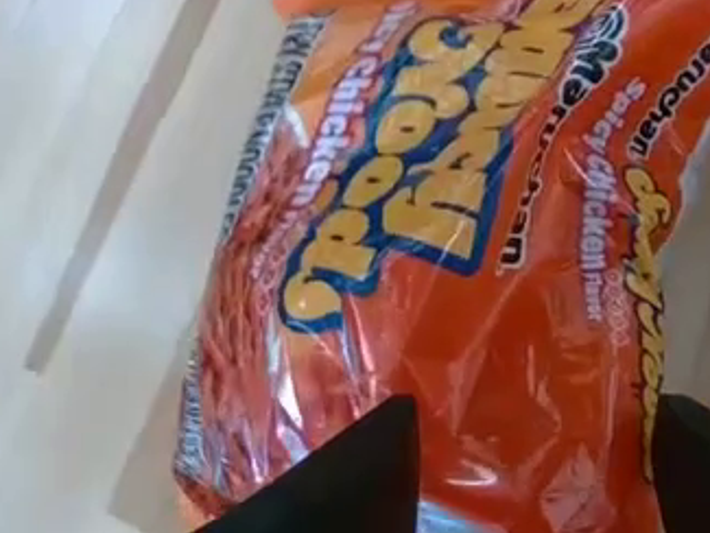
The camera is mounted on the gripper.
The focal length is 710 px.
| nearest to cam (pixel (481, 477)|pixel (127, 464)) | pixel (481, 477) |
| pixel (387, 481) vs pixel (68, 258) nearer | pixel (387, 481) |
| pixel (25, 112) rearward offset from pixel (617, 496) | 7.2 inches |
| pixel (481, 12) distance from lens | 5.5 inches |
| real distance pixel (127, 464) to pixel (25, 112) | 5.6 inches |
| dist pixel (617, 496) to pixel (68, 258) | 7.8 inches |
